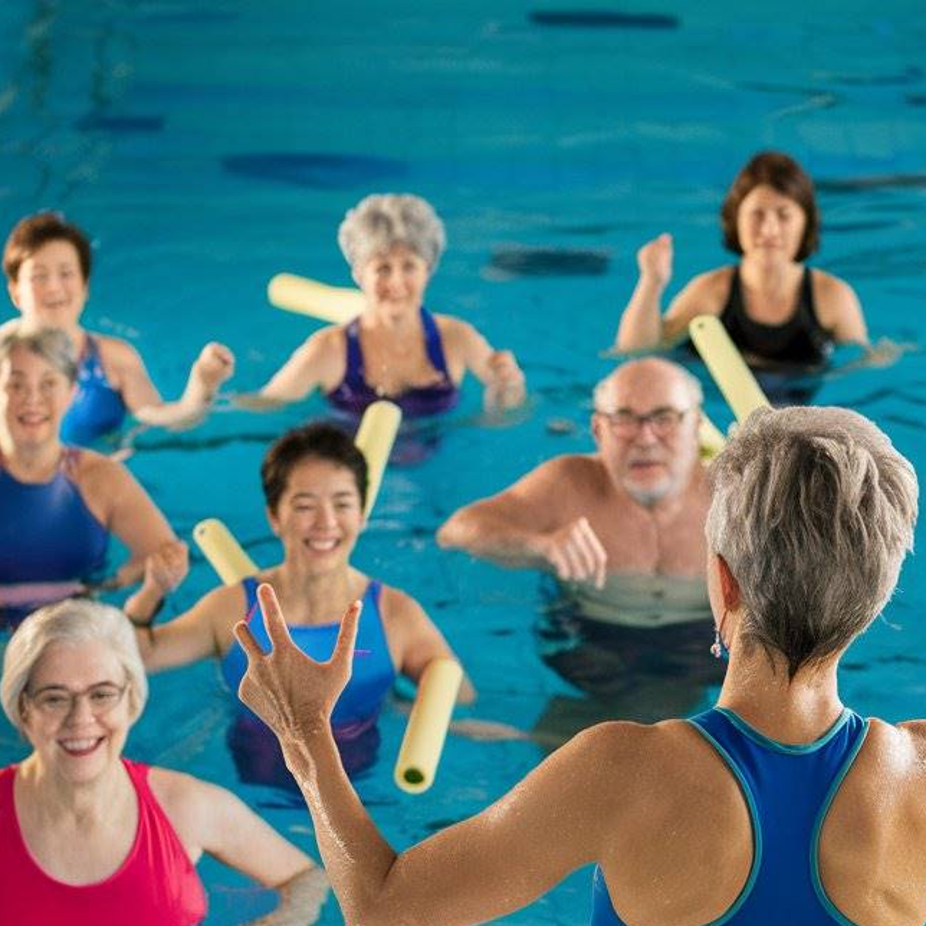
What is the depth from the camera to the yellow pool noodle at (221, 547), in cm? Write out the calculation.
Edge pixels: (200, 522), (244, 581)
Actual span across the line of sight ≈ 17.6 cm
Span in the image = sqrt((244 - 200)^2 + (581 - 522)^2) = 74 px
Focal length ≈ 2170 px
Depth = focal length * actual span / span in the image = 2170 * 17.6 / 74 = 516.1 cm
